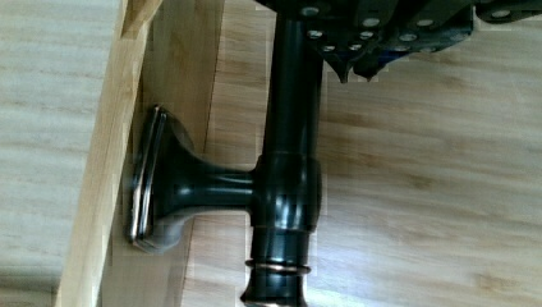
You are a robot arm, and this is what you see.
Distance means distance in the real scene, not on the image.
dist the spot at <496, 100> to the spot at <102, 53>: 229 millimetres
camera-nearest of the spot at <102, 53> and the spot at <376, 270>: the spot at <376, 270>
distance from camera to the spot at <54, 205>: 221 millimetres
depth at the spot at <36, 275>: 211 millimetres
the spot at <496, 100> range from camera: 217 millimetres
